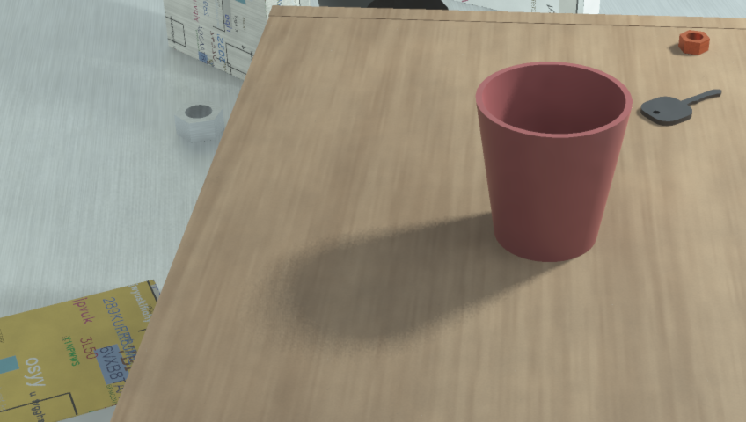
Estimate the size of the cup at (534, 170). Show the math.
True size ≈ 9.6 cm
Opposite edges: (512, 253), (564, 62)
Size in pixels = √((564 − 512)² + (253 − 62)²) = 198 px
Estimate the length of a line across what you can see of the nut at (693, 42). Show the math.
True size ≈ 1.7 cm
Opposite edges: (679, 40), (708, 44)
Size in pixels = √((708 − 679)² + (44 − 40)²) = 29 px
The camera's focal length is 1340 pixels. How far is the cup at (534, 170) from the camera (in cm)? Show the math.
Distance from the camera = focal length × true size ÷ size in pixels = 1340 × 9.6 ÷ 198 = 65.0 cm
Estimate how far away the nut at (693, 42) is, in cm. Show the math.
Distance from the camera = focal length × true size ÷ size in pixels = 1340 × 1.7 ÷ 29 = 78.6 cm
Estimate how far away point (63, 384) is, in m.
0.909
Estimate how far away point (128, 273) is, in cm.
105.1
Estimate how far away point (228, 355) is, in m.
0.593
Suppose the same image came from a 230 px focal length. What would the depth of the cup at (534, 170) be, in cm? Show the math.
Distance from the camera = focal length × true size ÷ size in pixels = 230 × 9.6 ÷ 198 = 11.2 cm
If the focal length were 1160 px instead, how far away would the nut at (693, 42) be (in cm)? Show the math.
Distance from the camera = focal length × true size ÷ size in pixels = 1160 × 1.7 ÷ 29 = 68.0 cm
